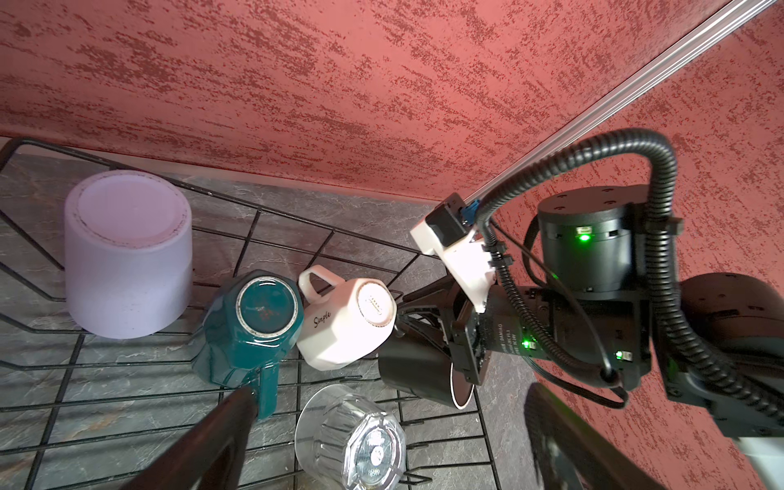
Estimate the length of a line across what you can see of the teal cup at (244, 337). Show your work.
Actual size ≈ 10.7 cm
Edge pixels: (229, 387), (266, 271)
Size in pixels = sqrt((266 - 229)^2 + (387 - 271)^2) = 122 px
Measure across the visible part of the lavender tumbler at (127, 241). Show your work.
Actual size ≈ 12.8 cm
Edge pixels: (126, 170), (130, 338)
Size in pixels = sqrt((130 - 126)^2 + (338 - 170)^2) = 168 px
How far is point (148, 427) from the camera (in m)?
0.24
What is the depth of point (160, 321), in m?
0.23
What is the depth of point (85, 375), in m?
0.24
